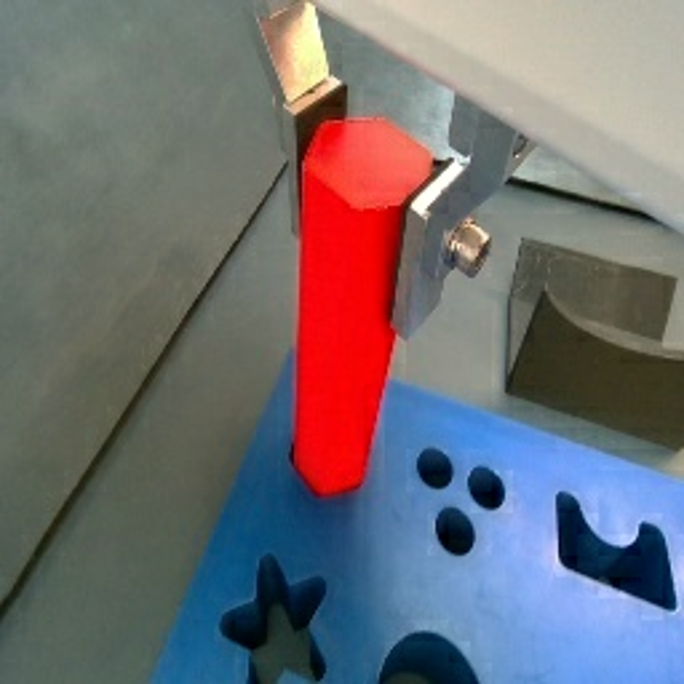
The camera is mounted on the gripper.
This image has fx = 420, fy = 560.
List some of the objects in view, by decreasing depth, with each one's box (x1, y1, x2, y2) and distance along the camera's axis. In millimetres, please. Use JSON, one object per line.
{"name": "gray curved block", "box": [508, 240, 684, 449], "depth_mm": 264}
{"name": "blue shape sorter board", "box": [155, 361, 684, 684], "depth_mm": 195}

